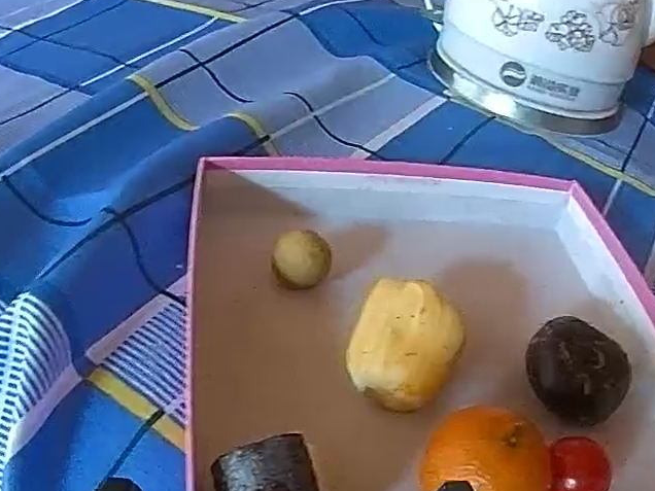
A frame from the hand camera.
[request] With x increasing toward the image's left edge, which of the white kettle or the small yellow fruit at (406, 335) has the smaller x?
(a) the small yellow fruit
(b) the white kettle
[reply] b
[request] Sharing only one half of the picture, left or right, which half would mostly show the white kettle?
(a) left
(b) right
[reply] b
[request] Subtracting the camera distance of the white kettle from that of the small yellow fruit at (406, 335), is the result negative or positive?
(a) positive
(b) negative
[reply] b
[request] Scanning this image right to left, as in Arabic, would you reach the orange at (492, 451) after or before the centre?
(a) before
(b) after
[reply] a
